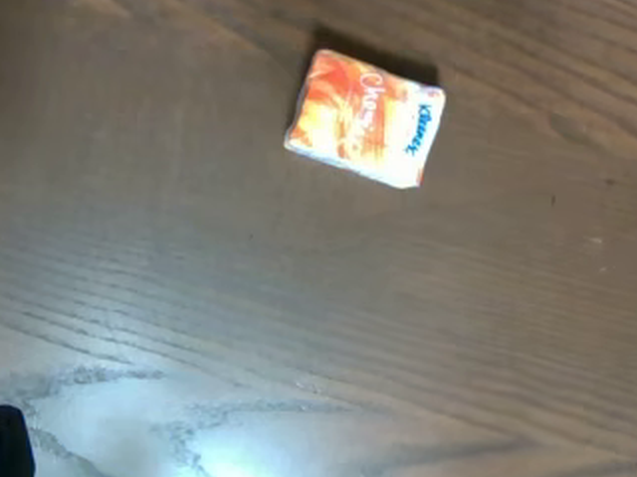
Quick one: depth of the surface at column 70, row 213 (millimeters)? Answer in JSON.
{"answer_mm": 349}
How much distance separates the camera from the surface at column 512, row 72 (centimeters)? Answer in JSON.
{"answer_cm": 37.2}
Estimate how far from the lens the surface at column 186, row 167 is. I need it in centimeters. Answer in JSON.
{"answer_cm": 35.4}
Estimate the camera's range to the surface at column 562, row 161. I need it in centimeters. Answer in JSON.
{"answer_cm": 38.1}
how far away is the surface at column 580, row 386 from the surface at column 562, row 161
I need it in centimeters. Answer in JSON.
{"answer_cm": 13.8}
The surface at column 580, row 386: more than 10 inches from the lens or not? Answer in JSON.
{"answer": true}
